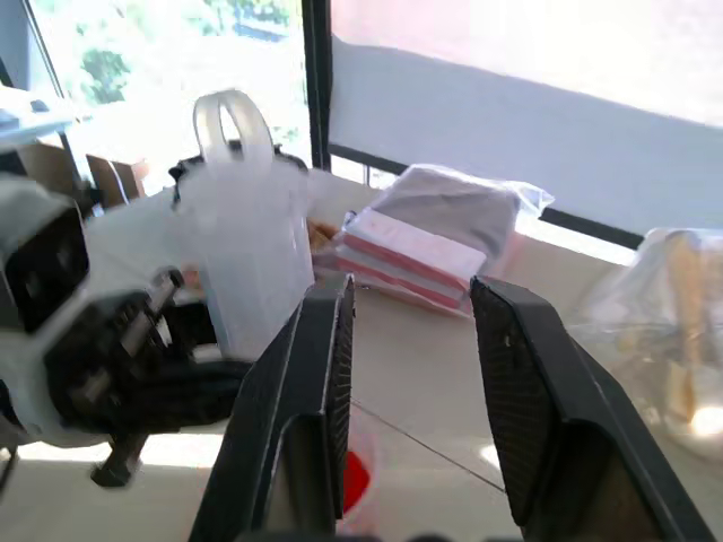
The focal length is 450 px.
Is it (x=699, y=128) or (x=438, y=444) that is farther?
(x=699, y=128)

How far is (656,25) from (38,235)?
895 millimetres

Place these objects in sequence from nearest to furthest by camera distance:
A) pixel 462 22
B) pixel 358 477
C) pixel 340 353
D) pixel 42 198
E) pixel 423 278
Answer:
1. pixel 340 353
2. pixel 42 198
3. pixel 358 477
4. pixel 423 278
5. pixel 462 22

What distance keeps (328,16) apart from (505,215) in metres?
0.707

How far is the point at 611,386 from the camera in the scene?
0.063m

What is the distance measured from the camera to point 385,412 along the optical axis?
0.411 m

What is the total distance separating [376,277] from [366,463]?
0.258 m

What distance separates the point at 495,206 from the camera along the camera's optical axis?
0.627 m

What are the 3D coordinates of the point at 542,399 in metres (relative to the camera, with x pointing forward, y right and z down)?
(0.063, 0.026, 0.019)

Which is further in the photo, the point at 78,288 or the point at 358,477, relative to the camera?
the point at 358,477

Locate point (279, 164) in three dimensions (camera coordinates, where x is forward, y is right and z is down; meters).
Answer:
(0.163, -0.028, -0.038)

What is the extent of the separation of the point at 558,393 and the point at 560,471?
0.012m

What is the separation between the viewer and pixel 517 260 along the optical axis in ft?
2.006

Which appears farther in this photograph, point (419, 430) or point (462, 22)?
point (462, 22)

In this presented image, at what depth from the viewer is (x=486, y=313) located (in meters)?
0.091

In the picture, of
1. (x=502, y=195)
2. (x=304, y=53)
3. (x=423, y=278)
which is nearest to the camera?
(x=423, y=278)

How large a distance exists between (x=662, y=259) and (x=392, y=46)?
731mm

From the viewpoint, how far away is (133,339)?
180 mm

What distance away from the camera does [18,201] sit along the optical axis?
15.7 cm

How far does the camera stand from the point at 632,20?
723mm

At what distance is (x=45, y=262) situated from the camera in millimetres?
159

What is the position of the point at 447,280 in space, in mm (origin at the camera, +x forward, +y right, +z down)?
(499, 102, 15)
